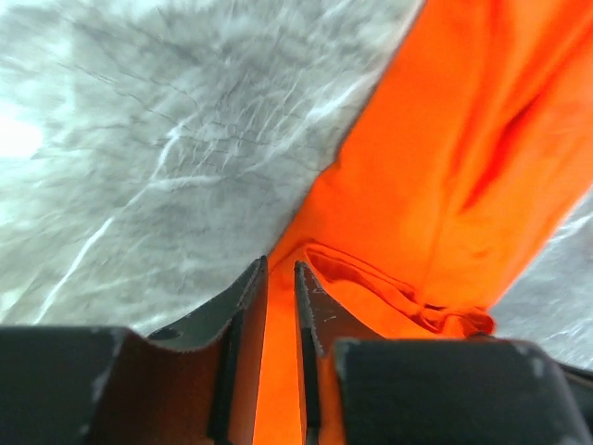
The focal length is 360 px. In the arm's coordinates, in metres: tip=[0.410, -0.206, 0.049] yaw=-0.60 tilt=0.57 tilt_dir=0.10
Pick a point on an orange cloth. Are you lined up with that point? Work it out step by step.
Orange cloth: at (464, 162)
Where the gripper would land: (250, 226)
Error right in the picture: about 0.109 m
Error up in the picture: about 0.025 m
Picture right, in the arm's axes = (cos(yaw), sin(yaw)) = (cos(-0.60), sin(-0.60)) = (0.825, -0.565)
Picture up, in the arm's axes = (-sin(yaw), cos(yaw)) = (0.565, 0.825)
Move = error right * picture right + error up * picture up = 0.109 * (0.825, -0.565) + 0.025 * (0.565, 0.825) = (0.104, -0.041) m
Goal = tip + move = (0.410, -0.206) + (0.104, -0.041) = (0.514, -0.247) m
Distance to move = sqrt(0.104^2 + (-0.041)^2) = 0.112 m
Lined up (within 0.02 m)? 0.112 >= 0.02, so no
